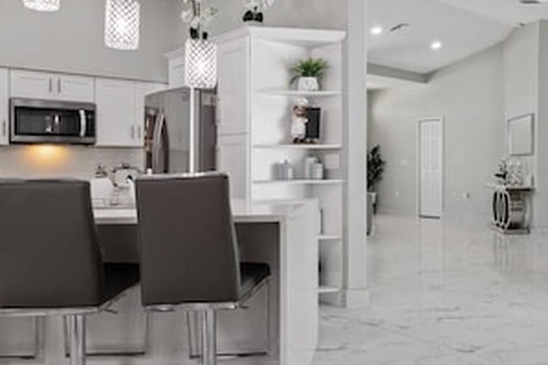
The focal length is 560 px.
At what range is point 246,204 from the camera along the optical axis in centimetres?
281

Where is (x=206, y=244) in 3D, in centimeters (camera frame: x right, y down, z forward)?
(-24, 24, 225)

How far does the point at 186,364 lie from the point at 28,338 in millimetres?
729

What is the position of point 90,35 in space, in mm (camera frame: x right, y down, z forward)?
(-1772, -1486, 6232)

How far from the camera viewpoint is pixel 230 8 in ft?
17.7

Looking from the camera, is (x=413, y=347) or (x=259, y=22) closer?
(x=413, y=347)

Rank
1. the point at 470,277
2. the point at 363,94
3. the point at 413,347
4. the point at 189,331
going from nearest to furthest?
the point at 189,331 → the point at 413,347 → the point at 363,94 → the point at 470,277

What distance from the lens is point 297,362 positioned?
2.65m

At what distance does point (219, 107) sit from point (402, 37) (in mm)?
5230

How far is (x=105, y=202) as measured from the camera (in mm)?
3244

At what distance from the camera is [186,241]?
7.43ft

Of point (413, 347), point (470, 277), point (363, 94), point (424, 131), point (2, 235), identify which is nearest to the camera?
point (2, 235)

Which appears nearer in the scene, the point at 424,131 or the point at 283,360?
the point at 283,360

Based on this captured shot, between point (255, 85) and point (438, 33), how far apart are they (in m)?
5.50

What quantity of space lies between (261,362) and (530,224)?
696 centimetres

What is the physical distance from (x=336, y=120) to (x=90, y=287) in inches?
101

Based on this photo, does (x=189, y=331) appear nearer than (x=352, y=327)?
Yes

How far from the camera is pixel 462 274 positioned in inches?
217

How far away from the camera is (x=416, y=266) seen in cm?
604

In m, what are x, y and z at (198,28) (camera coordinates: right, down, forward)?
(-0.48, -1.07, 4.10)

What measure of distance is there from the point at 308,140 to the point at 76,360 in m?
2.49

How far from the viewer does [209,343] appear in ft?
7.98

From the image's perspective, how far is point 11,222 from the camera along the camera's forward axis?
93.0 inches
